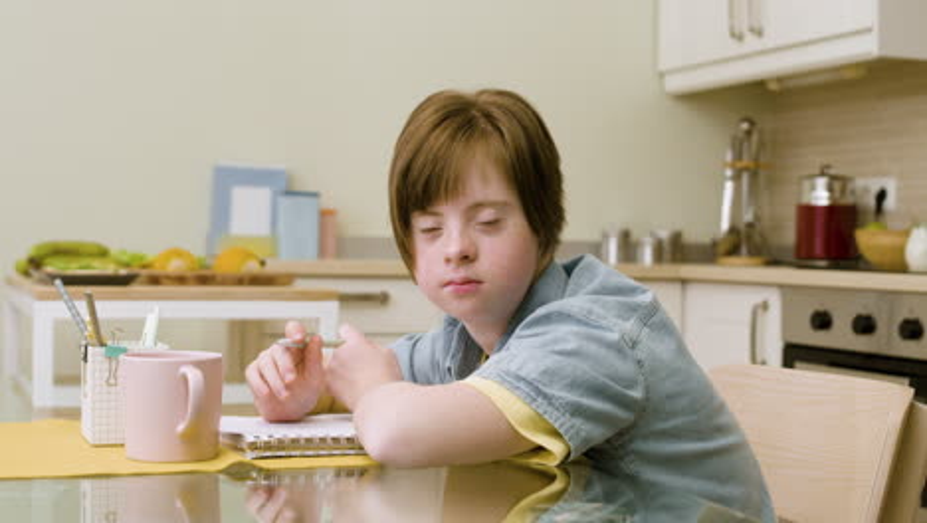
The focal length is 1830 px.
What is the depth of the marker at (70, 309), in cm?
197.2
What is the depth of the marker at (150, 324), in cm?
195.7
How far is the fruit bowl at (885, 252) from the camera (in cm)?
443.6
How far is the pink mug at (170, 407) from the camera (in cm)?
179.3
